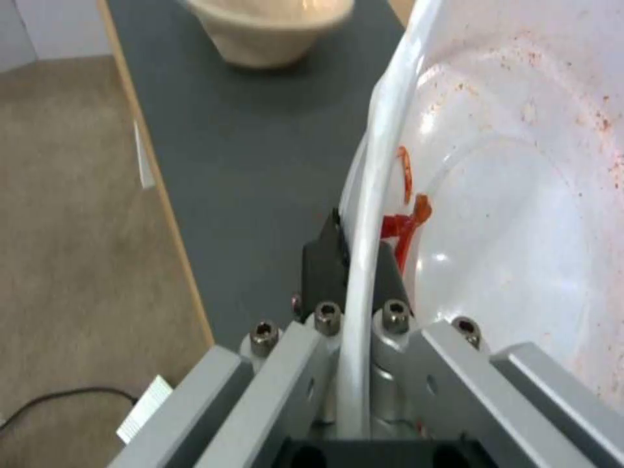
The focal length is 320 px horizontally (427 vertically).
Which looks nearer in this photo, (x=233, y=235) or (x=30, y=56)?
(x=233, y=235)

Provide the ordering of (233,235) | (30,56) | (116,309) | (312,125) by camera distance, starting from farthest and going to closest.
1. (30,56)
2. (116,309)
3. (312,125)
4. (233,235)

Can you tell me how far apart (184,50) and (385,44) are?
0.894 feet

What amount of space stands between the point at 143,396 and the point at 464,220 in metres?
0.810

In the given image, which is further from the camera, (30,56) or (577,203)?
(30,56)

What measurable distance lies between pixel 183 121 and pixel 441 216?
25.6 centimetres

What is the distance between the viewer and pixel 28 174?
3.071ft

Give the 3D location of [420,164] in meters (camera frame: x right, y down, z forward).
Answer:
(0.059, -0.028, 0.170)

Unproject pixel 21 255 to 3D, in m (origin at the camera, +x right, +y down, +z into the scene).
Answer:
(-0.800, 0.044, 0.864)

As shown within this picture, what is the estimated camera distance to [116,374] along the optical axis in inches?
31.79

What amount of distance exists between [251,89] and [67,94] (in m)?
1.057

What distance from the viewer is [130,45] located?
1.093 ft

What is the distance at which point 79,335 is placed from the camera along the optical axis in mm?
835

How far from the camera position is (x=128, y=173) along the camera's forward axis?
3.332ft

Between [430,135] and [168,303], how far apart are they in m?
0.890

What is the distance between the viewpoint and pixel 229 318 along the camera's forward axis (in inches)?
10.05

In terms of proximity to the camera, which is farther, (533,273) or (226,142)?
(226,142)

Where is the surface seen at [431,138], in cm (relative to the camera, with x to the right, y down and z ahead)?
(6.4, -3.9, 16.9)

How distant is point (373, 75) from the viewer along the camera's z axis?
41.7cm

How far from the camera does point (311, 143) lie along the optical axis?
0.346 m

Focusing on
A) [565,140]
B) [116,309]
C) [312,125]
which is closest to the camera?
[565,140]

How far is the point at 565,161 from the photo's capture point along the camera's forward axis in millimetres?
176

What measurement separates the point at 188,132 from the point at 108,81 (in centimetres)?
105.7
